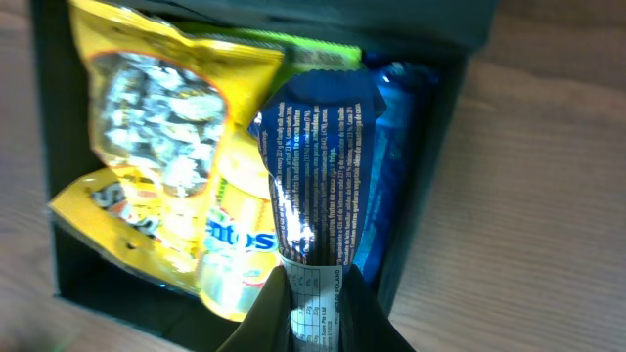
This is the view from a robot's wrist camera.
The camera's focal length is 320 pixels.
Check whether the spot at pixel (91,156) lies at a greater depth than the spot at pixel (553,52). (yes/no)
Yes
I want to know how far the spot at pixel (135,166) is from the camera. In inches, please.
Approximately 7.3 in.
How far off is the spot at pixel (620,228) from whoever took this picture? In inches, please.
About 7.1 in.
Guess how far the spot at pixel (428,85) is from the lens. In inches, please.
Its depth is about 5.6 in.
